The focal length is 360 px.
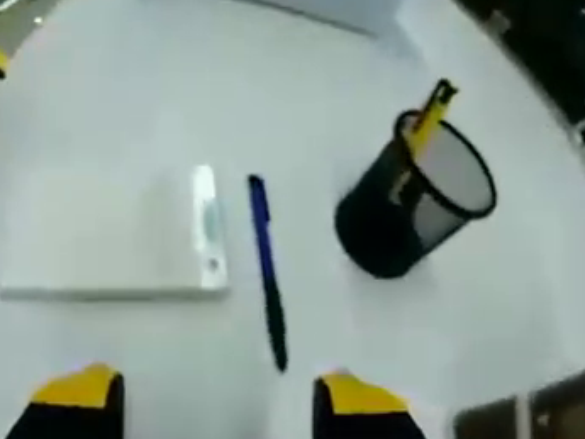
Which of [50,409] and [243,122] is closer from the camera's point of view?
[50,409]

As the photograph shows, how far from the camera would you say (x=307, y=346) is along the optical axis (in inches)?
8.69

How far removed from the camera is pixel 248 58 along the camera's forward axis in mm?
375

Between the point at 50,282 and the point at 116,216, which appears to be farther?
the point at 116,216

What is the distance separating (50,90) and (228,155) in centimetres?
17.6

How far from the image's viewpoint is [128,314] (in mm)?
188

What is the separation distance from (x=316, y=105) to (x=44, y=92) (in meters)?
0.268

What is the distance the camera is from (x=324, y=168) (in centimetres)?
31.5

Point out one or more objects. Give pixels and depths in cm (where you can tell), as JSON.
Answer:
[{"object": "black mesh pen cup", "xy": [411, 197]}, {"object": "blue pen", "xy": [267, 265], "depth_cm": 23.6}, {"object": "yellow-tipped pen", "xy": [431, 111], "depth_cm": 18.0}, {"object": "white desk", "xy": [116, 80], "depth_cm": 28.7}]

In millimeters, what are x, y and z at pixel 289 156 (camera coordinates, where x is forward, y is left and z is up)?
(307, 2, 54)

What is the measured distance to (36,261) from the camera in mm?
166

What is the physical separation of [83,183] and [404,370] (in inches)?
10.10

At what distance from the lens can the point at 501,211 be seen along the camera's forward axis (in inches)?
15.80

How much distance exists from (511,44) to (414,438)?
5.702 m

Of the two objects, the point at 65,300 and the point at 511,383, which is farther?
the point at 511,383

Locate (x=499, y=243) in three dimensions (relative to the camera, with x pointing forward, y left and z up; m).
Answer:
(0.363, -0.239, -0.028)

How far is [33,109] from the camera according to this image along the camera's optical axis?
23.6 centimetres

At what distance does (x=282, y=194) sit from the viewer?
11.05 inches
